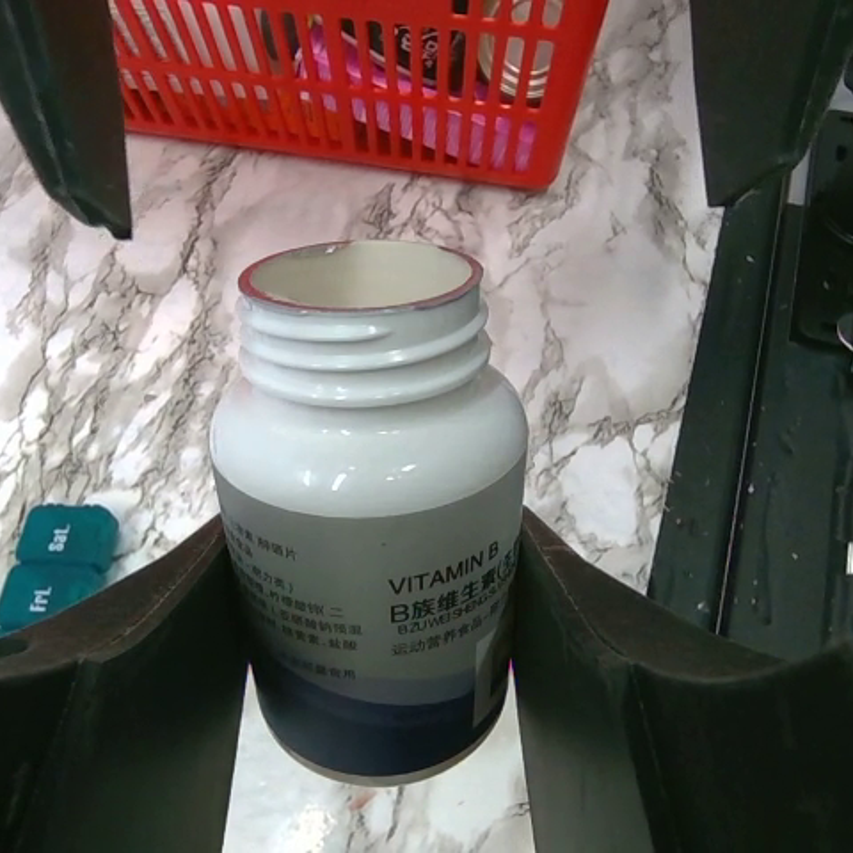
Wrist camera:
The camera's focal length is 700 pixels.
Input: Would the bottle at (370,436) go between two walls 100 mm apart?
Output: Yes
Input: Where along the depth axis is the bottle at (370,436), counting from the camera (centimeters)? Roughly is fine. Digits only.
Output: 9
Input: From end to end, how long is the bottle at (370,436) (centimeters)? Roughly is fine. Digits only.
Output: 9
